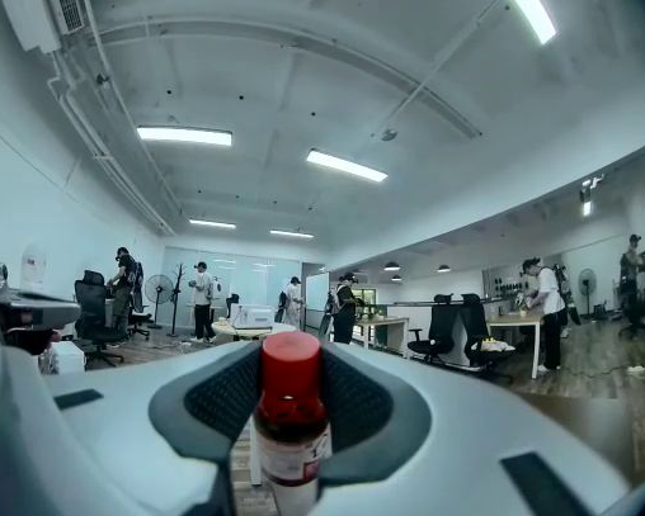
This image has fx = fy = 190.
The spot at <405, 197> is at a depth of 382 cm.
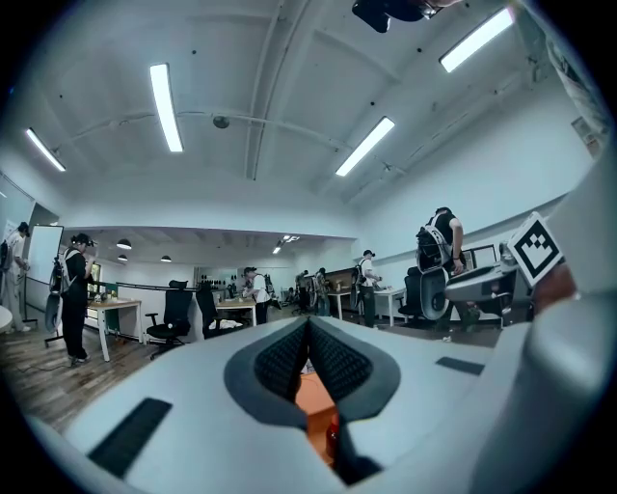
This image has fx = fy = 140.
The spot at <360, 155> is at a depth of 197 cm.
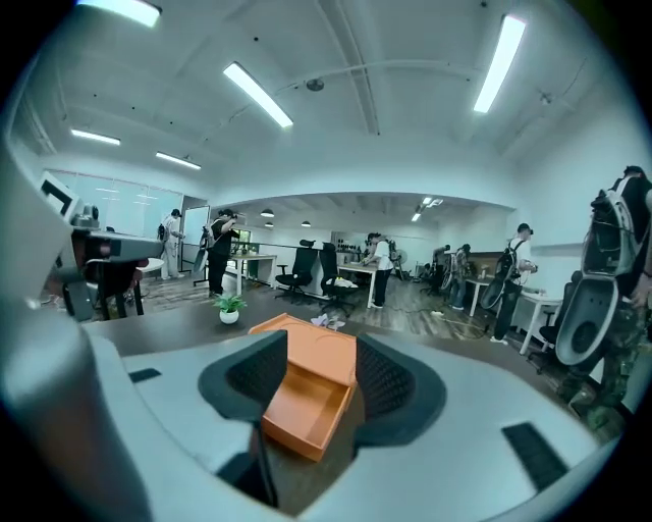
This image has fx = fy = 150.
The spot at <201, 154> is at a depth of 347 cm.
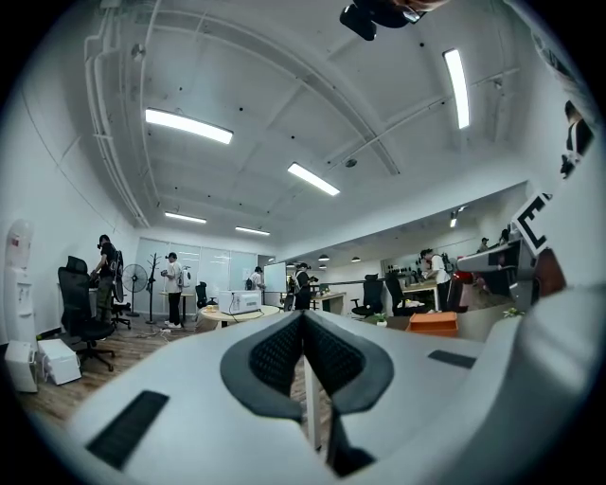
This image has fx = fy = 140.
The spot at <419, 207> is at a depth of 255 cm.
